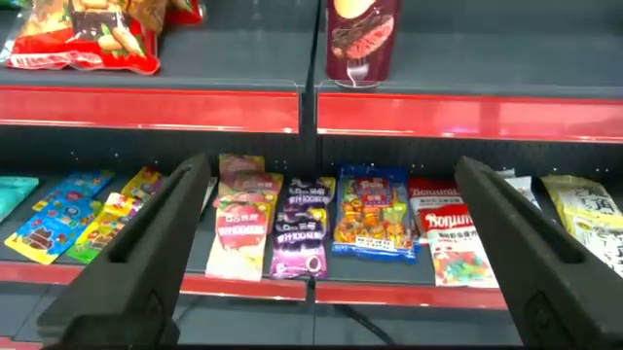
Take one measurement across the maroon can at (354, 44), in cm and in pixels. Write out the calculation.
Actual size ≈ 5.9 cm
Opposite edges: (327, 44), (393, 44)
Apparent size = 393 - 327 = 66 px
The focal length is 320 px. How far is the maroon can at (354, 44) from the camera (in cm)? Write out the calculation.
Depth = focal length · actual size / apparent size = 320 · 5.9 / 66 = 28.6 cm
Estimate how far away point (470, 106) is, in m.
0.300
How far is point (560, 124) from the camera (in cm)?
30.1
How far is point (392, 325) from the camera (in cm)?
94.1
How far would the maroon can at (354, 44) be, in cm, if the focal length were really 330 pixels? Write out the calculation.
Depth = focal length · actual size / apparent size = 330 · 5.9 / 66 = 29.5 cm
